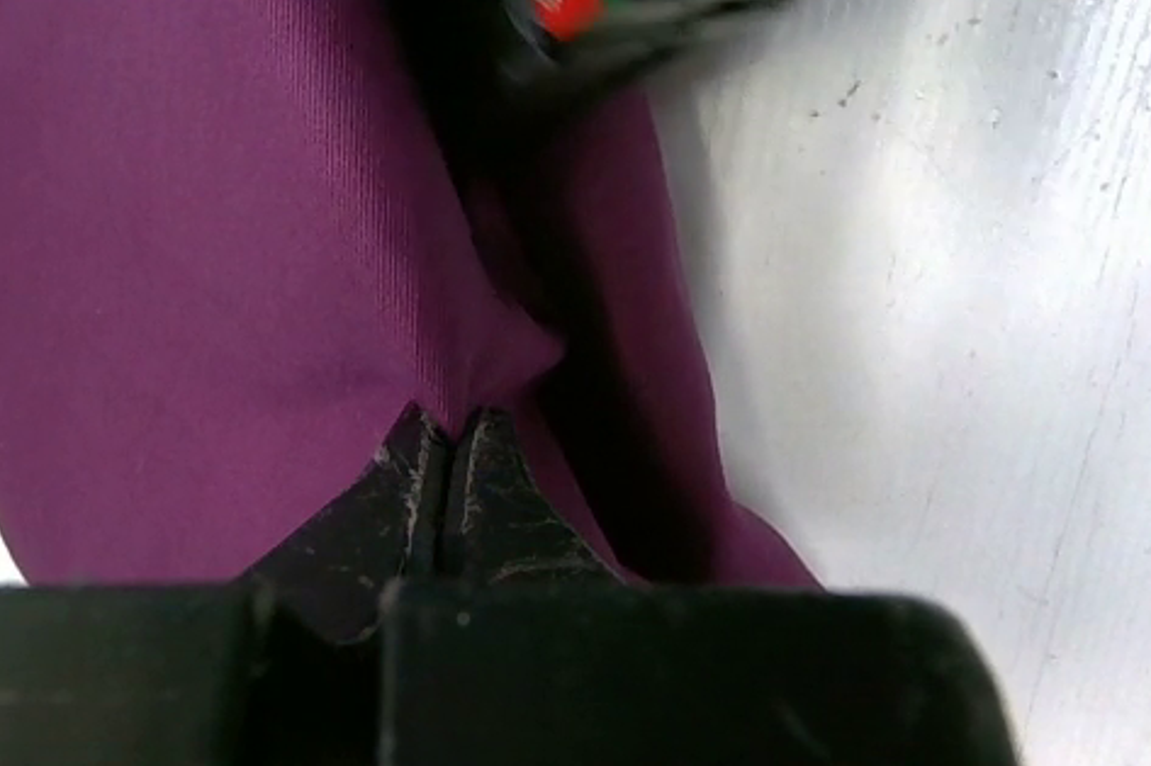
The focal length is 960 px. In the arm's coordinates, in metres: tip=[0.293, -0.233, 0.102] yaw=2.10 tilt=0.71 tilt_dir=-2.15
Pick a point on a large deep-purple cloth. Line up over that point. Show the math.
Large deep-purple cloth: pixel (188, 251)
Going straight down, the gripper lands at: (571, 339)
Offset right in the image ~ -0.059 m
Offset up in the image ~ 0.023 m
Image right, in the arm's axes = (cos(yaw), sin(yaw)) = (cos(2.10), sin(2.10)) = (-0.505, 0.863)
Image up, in the arm's axes = (-sin(yaw), cos(yaw)) = (-0.863, -0.505)
Move = offset right * image right + offset up * image up = -0.059 * (-0.505, 0.863) + 0.023 * (-0.863, -0.505) = (0.010, -0.063) m
New position = tip + move = (0.293, -0.233) + (0.010, -0.063) = (0.303, -0.296) m
Length of the move = sqrt(0.010**2 + (-0.063)**2) = 0.064 m
Lined up already (within 0.02 m)? 0.064 >= 0.02, so no
